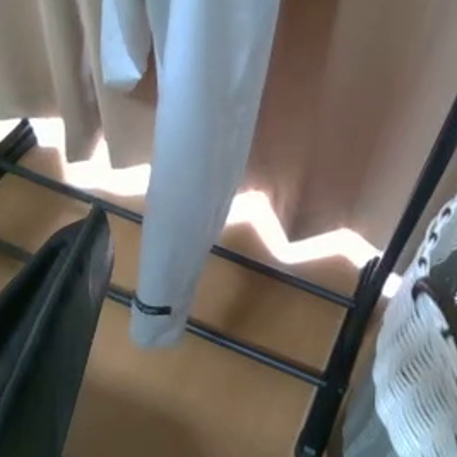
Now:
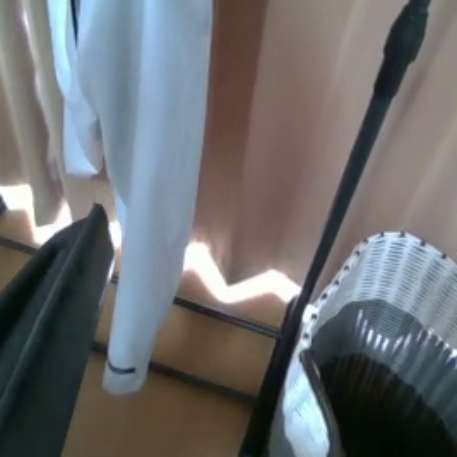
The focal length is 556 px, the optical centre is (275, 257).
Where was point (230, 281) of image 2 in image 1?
[292, 237]
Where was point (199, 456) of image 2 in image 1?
[246, 444]
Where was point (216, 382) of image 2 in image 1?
[271, 354]
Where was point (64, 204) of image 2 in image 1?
[100, 136]
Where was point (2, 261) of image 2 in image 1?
[28, 196]
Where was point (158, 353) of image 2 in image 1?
[200, 310]
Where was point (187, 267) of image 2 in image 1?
[240, 219]
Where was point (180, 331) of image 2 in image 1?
[229, 288]
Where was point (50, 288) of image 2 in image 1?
on the gripper
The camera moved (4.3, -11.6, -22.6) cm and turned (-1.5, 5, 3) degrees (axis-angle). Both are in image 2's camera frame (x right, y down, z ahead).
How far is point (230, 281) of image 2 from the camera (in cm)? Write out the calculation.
In image 1: (292, 237)
Lens distortion: small
Corrected for the turn = (292, 237) rotated by (1.5, -5, -3) degrees = (242, 223)
Parallax in y = 223 - 281 = -58 px
Pixels from centre = 223 - 257 = -34 px
Depth = (focal length * move down - pixels from centre * move ahead) / parallax = (556 * (-11.6) - (-34) * (-22.6)) / (-58) = (-6449.6 - 768.4) / (-58) = -7218 / (-58) = 124.4 cm
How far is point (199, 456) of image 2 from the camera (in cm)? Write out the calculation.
In image 1: (246, 444)
Lens distortion: small
Corrected for the turn = (246, 444) rotated by (1.5, -5, -3) degrees = (207, 432)
Parallax in y = 432 - 456 = -24 px
Pixels from centre = 432 - 257 = 175 px
Depth = (focal length * move down - pixels from centre * move ahead) / parallax = (556 * (-11.6) - 175 * (-22.6)) / (-24) = (-6449.6 - (-3955)) / (-24) = -2494.6 / (-24) = 103.9 cm
